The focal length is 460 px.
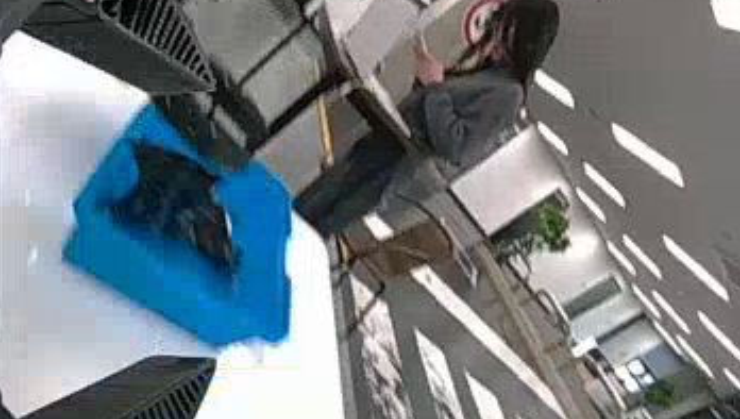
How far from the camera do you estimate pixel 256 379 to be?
0.517m

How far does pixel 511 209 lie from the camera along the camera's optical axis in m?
7.174

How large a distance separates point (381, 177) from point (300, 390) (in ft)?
3.283

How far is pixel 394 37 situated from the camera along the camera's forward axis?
52.83 inches

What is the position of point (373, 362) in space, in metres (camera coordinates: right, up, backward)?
(0.017, -0.845, -2.520)

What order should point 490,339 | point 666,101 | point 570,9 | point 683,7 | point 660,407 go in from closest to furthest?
point 683,7
point 666,101
point 570,9
point 490,339
point 660,407

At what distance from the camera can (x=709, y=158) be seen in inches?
146.55

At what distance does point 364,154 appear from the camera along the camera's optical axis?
4.937ft

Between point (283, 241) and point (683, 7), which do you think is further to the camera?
point (683, 7)

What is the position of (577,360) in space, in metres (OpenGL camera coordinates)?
(3.059, -2.233, -6.648)

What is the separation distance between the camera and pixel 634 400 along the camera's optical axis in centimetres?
629.0

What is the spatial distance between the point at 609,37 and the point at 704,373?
4946mm

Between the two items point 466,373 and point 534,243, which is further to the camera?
point 534,243

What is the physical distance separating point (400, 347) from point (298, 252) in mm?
2355

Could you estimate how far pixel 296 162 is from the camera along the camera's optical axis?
3.639 m

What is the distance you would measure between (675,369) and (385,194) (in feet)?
21.846

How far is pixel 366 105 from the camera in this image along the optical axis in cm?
139.6

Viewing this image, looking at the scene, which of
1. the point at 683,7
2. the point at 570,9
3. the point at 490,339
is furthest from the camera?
the point at 490,339

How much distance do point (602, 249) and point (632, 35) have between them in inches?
156.08

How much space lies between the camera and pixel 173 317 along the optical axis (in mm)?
453

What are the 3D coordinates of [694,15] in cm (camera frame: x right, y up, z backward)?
(208.9, 124.9, -292.5)

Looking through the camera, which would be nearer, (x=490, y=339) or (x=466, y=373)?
(x=466, y=373)

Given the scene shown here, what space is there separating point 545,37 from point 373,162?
2.236 ft
